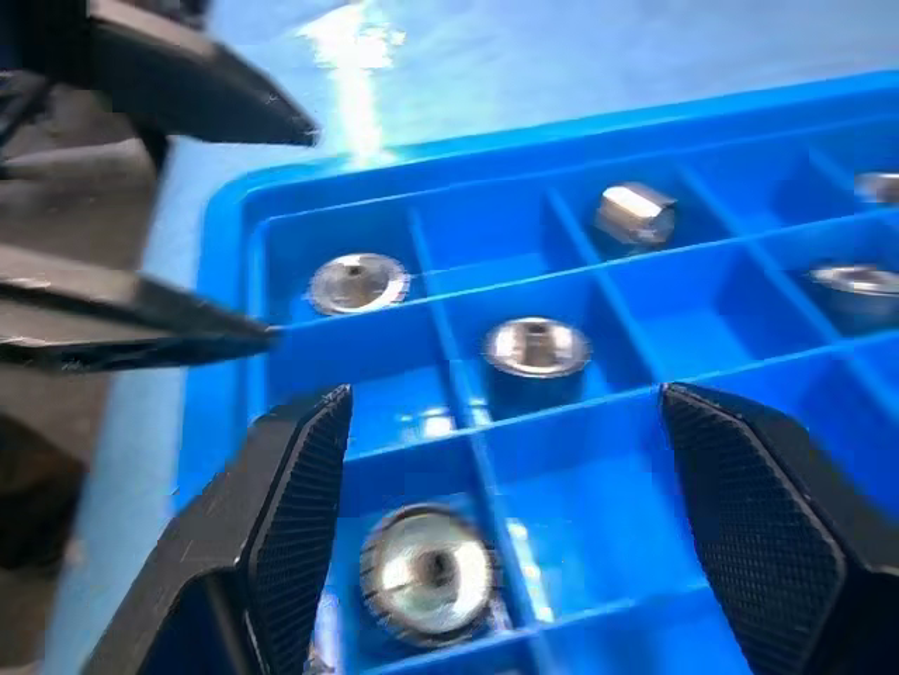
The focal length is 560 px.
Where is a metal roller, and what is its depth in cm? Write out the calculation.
Position in the image: (427, 575)
Opposite edges: (379, 526), (476, 624)
Size in the image = √((476 - 379)² + (624 - 526)²) = 138 px
Actual size ≈ 3.5 cm
Depth = focal length · actual size / size in the image = 560 · 3.5 / 138 = 14.2 cm
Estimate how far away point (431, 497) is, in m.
0.17
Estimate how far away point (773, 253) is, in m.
0.20
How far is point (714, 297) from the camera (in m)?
0.20
